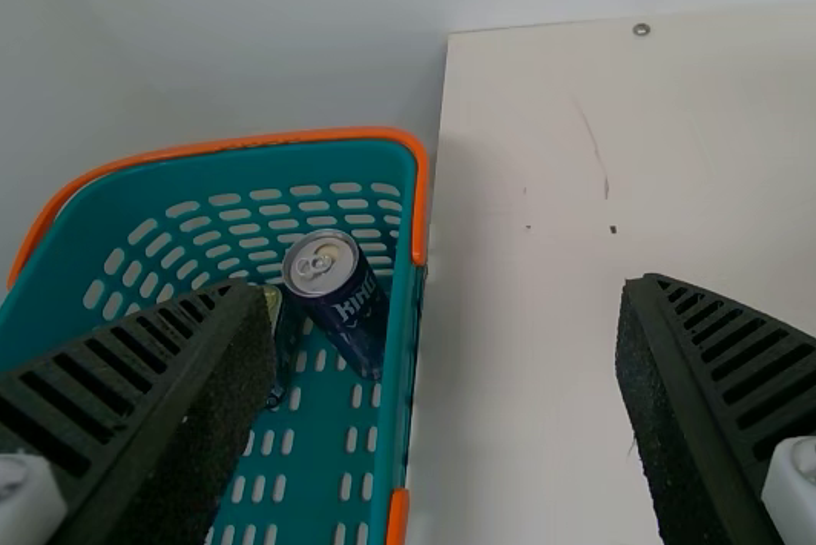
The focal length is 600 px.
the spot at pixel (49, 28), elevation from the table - 7.8 cm
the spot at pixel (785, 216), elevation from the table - 0.0 cm
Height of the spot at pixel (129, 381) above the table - 27.1 cm
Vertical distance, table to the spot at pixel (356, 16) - 2.7 cm
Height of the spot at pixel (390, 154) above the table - 3.9 cm
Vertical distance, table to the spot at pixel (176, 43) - 2.0 cm
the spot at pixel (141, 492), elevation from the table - 27.8 cm
